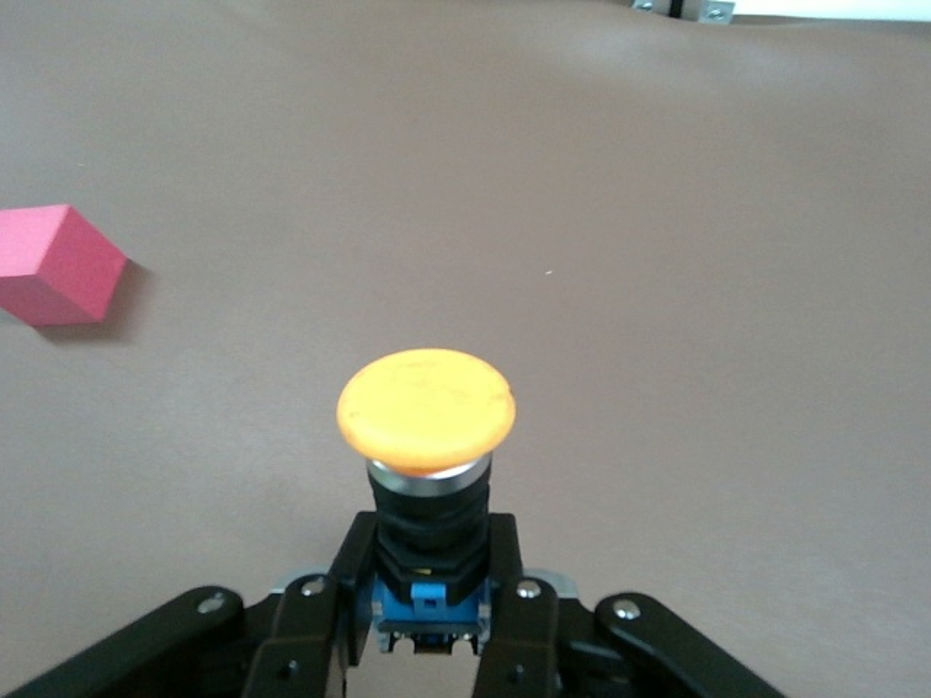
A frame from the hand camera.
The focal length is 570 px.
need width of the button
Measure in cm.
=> Approx. 3.7 centimeters.
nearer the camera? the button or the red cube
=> The button.
